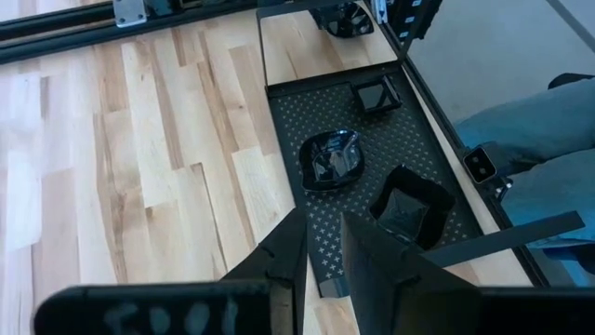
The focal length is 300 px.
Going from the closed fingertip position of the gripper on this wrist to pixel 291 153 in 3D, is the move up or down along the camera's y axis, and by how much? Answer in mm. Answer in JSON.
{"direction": "up", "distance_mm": 44}

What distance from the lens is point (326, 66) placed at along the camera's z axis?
0.509m

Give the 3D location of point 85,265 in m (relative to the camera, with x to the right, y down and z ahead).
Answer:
(-0.272, 0.121, 0.376)

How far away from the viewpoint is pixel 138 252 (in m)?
0.385

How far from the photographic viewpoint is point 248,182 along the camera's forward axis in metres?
0.425

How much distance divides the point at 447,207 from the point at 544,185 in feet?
1.580

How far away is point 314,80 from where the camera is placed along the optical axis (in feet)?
1.616

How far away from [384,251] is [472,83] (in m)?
1.671

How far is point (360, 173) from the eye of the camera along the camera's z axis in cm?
40.4

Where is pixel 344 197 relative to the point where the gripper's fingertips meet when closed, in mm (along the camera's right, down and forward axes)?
(51, 19, 309)

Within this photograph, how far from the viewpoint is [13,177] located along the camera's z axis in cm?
41.8

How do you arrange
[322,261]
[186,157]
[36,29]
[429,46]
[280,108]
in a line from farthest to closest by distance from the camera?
[429,46], [36,29], [280,108], [186,157], [322,261]

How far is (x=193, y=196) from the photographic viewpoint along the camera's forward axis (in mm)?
415

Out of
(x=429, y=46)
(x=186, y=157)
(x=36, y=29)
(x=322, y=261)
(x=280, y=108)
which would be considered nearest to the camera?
(x=322, y=261)

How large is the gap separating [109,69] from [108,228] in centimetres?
27.2

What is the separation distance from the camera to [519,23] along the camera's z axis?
1627mm

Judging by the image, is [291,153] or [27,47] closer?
[291,153]

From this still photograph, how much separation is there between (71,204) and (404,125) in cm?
49.3

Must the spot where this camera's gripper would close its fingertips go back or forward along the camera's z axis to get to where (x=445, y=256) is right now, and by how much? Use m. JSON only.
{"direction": "forward", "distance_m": 0.133}

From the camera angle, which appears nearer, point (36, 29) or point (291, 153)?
point (291, 153)

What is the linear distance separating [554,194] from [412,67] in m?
0.469

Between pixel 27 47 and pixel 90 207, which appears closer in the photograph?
pixel 90 207

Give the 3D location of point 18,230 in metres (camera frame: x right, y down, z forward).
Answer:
(-0.370, 0.079, 0.390)

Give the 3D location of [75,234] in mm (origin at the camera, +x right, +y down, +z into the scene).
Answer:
(-295, 84, 391)

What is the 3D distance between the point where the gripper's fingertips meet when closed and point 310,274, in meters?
0.292

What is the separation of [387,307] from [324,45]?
52.6 cm

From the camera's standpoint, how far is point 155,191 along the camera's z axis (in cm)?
41.7
